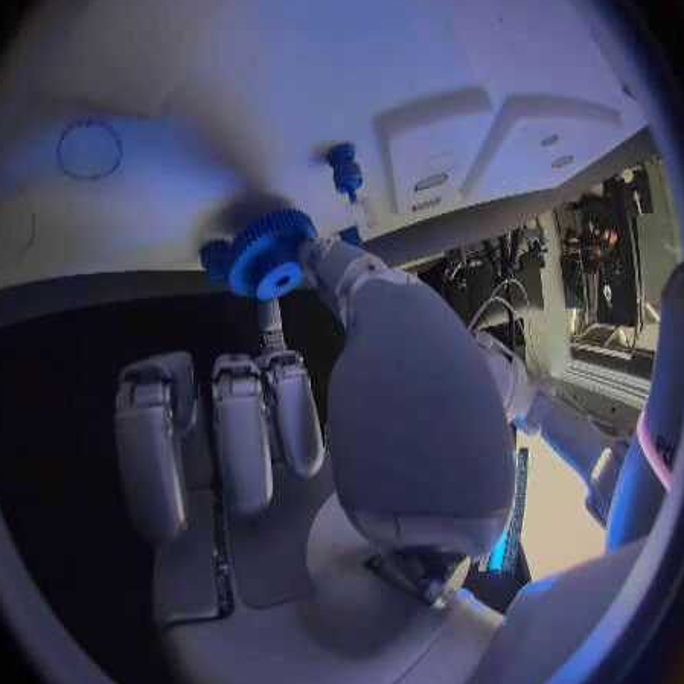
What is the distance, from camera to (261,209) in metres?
0.105

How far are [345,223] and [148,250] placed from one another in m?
0.150

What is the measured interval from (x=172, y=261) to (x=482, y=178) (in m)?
0.232

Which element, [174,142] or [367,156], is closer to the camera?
[174,142]

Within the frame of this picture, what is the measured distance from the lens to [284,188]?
9.4 centimetres

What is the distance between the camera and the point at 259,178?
80mm

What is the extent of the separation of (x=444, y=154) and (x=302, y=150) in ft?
0.245

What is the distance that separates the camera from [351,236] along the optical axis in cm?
18.1

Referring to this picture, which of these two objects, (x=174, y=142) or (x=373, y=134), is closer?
(x=174, y=142)

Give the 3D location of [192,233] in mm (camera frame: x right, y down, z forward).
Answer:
(-88, -52, 95)

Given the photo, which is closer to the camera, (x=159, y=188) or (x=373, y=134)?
(x=159, y=188)

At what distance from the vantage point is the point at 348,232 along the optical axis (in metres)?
0.180

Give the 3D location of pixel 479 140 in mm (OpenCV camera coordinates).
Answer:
(75, -84, 75)

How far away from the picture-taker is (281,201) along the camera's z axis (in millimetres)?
105

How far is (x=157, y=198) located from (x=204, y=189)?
0.022 metres

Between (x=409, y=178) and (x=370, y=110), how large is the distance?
55 mm

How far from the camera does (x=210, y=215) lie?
0.290 feet

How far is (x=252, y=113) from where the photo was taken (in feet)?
0.151

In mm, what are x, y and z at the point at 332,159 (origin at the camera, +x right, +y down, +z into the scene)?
(-3, -67, 80)

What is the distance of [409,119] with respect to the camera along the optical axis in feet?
0.207

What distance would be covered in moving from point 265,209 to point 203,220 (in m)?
0.037
